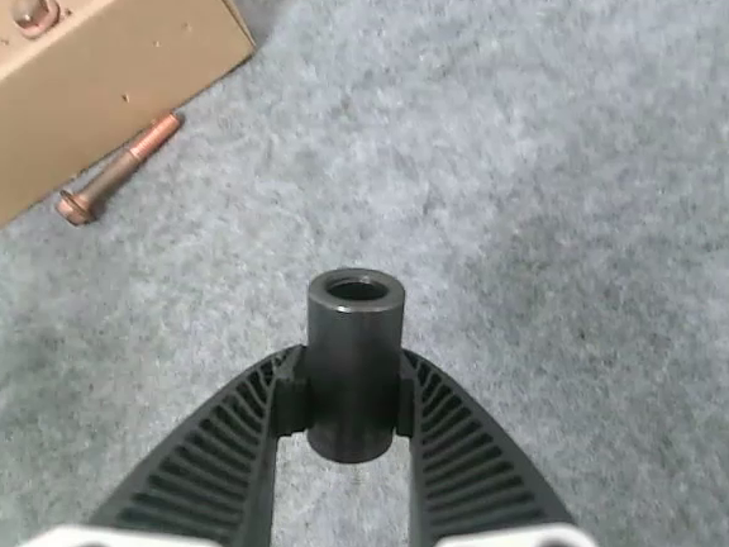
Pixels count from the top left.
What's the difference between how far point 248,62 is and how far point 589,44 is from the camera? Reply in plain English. Point 248,62 is 5.3cm farther back.
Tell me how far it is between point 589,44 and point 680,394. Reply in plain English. It's about 15.4cm.
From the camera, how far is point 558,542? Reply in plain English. 7.6cm from the camera.
